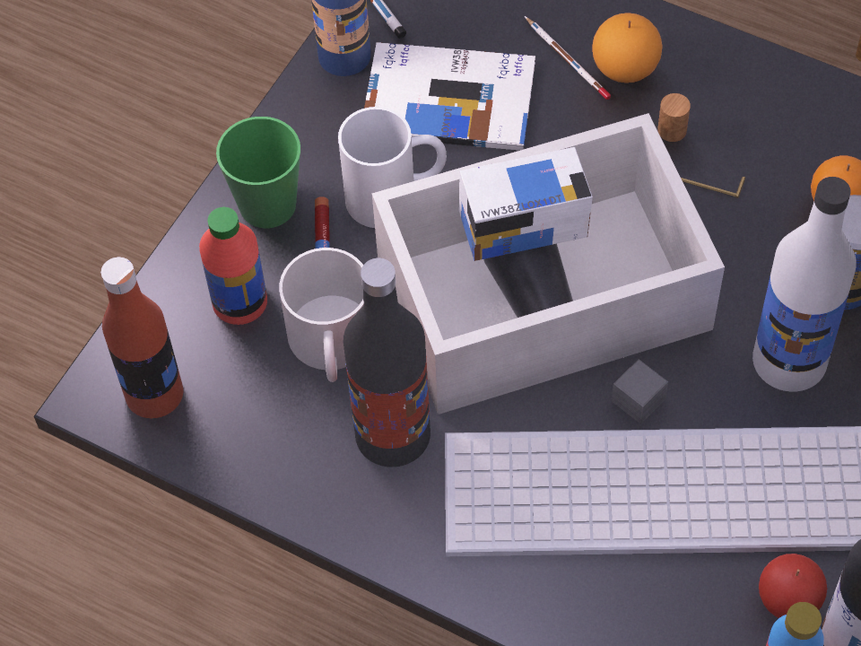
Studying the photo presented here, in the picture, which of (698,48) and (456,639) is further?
(456,639)

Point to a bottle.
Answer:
[232,268]

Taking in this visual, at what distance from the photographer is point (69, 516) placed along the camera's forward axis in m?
2.640

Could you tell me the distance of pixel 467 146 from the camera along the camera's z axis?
7.089ft

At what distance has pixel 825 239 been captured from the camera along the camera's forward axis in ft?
5.882

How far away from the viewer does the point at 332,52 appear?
2183 millimetres

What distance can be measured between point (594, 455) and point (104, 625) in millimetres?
890

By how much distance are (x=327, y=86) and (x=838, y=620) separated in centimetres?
85.1

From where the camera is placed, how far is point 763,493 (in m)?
1.915

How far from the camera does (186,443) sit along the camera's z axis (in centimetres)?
198.0

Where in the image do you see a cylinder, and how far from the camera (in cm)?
(674, 117), 211.9 cm

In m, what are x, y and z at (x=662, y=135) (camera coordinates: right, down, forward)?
(0.254, -0.206, 2.155)

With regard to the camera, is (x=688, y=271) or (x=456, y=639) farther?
(x=456, y=639)

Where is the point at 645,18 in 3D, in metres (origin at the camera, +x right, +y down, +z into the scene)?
(0.237, -0.336, 2.170)

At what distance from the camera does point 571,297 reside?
1996mm

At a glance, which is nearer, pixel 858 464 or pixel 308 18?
pixel 858 464

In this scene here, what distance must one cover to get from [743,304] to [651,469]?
0.226 metres

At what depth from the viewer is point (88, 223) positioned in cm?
288.5

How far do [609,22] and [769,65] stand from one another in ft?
0.637
